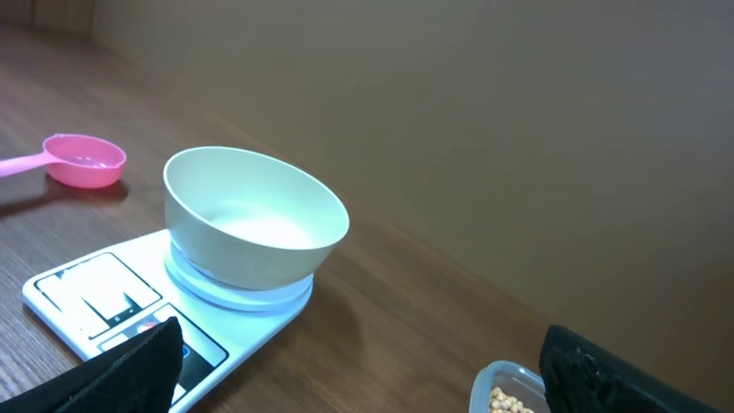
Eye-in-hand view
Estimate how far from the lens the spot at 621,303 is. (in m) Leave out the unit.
0.54

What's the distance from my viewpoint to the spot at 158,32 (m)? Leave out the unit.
0.78

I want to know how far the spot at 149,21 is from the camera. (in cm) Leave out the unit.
79

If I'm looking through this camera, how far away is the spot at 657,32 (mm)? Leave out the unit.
453

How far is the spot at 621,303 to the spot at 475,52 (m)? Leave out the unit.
0.43

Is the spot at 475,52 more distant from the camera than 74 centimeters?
no

